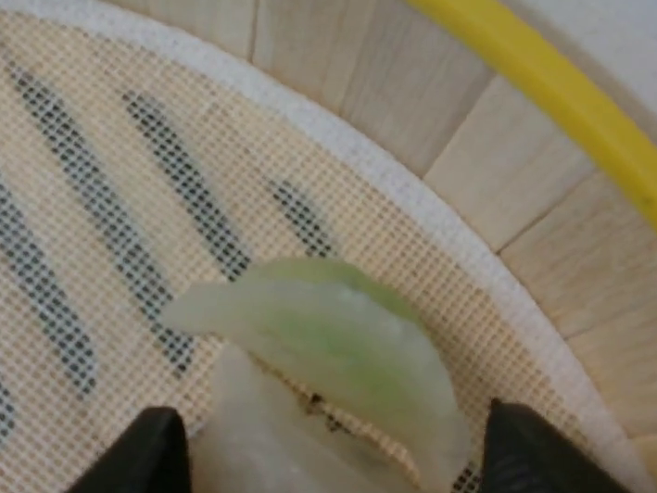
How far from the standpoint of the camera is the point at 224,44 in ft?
0.44

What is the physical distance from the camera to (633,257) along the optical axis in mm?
108

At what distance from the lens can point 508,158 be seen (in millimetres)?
116

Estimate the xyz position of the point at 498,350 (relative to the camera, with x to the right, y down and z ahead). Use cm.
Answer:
(2.6, 1.6, 13.0)

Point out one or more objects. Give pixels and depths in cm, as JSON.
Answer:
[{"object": "whitish dumpling", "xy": [283, 490], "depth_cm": 11.4}, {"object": "green dumpling", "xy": [347, 341], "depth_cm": 12.2}]

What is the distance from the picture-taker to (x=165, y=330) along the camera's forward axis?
126mm

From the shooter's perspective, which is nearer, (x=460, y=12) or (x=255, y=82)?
(x=460, y=12)

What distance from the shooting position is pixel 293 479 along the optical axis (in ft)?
0.38

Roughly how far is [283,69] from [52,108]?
0.04 meters

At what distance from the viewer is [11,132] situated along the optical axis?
0.13 meters

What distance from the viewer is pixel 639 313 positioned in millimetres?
113

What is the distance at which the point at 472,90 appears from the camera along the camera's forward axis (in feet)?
0.36

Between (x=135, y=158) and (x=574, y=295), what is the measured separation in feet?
0.23

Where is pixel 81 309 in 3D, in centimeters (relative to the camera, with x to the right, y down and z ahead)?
(-3.7, 0.9, 12.6)

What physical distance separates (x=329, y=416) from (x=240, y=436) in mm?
15

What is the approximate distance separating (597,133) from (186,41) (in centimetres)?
6.9

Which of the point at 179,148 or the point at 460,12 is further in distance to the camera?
the point at 179,148
